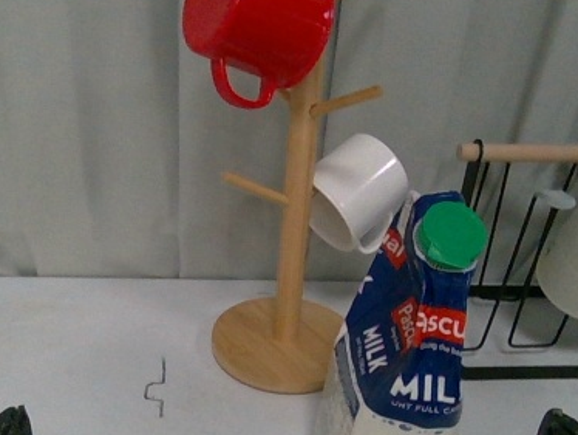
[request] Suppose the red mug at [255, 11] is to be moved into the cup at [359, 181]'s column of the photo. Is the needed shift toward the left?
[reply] No
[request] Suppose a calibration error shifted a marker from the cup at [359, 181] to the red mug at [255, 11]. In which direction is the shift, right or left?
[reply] Left
